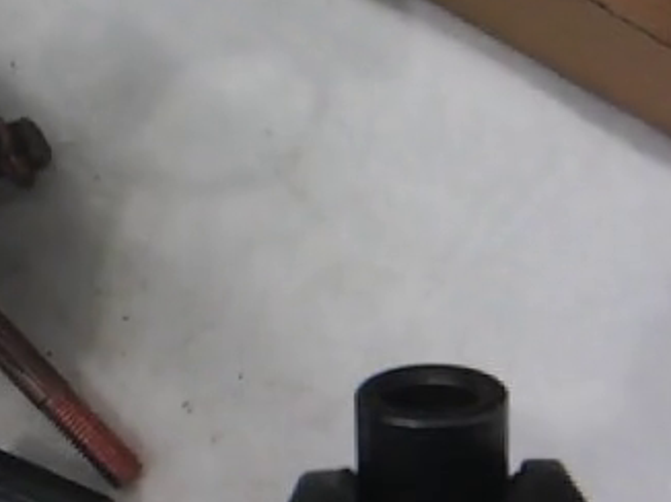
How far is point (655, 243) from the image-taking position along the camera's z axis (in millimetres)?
263

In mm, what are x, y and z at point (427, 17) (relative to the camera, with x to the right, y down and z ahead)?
(25, -63, 272)

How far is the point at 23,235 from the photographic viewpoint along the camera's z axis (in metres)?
0.27

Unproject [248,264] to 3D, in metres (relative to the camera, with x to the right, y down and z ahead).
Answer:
(-0.023, 0.003, 0.266)

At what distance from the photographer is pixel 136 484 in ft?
0.85

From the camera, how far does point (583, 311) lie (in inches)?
10.30

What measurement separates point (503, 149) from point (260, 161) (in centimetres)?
6.5

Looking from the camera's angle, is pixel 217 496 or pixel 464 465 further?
pixel 217 496

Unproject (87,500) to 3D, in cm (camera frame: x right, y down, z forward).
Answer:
(-5.9, 6.0, 25.0)

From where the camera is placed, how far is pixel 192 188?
0.880 feet

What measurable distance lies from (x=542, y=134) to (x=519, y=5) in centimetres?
3.8

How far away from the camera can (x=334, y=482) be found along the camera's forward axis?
11.3 cm

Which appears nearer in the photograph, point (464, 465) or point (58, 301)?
point (464, 465)

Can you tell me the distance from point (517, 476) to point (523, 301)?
155 millimetres

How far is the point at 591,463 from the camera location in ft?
0.84

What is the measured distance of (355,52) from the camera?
0.890 feet

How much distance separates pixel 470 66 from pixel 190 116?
0.08 m

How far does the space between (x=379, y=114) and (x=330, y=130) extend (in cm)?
1.4

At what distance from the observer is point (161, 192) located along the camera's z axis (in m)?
0.27

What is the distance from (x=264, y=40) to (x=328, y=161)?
1.46 inches
